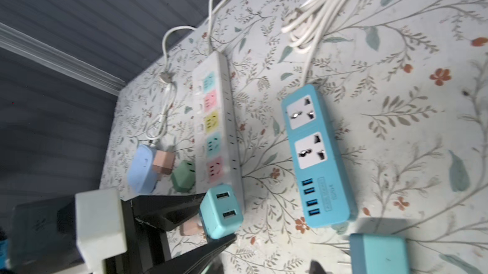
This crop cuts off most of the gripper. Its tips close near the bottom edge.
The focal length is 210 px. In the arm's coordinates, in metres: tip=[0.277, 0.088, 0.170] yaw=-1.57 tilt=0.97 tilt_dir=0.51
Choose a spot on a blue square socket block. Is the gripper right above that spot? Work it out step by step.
Blue square socket block: pixel (379, 253)
Spot straight below the gripper: (346, 249)
Gap right in the picture ≈ 0.029 m
Gap up in the picture ≈ -0.002 m
Picture right, in the arm's axes = (cos(yaw), sin(yaw)) = (cos(-1.57), sin(-1.57)) = (0.001, -1.000)
Picture up, in the arm's axes = (-sin(yaw), cos(yaw)) = (1.000, 0.001)
Move = gap right × picture right + gap up × picture up = 0.029 × (0.001, -1.000) + (-0.002) × (1.000, 0.001) = (-0.002, -0.029) m
Goal = tip + move = (0.277, 0.088) + (-0.002, -0.029) = (0.275, 0.059) m
Length of the move = √((-0.002)² + (-0.029)²) = 0.029 m
Lined up (within 0.02 m)? 0.029 ≥ 0.02, so no
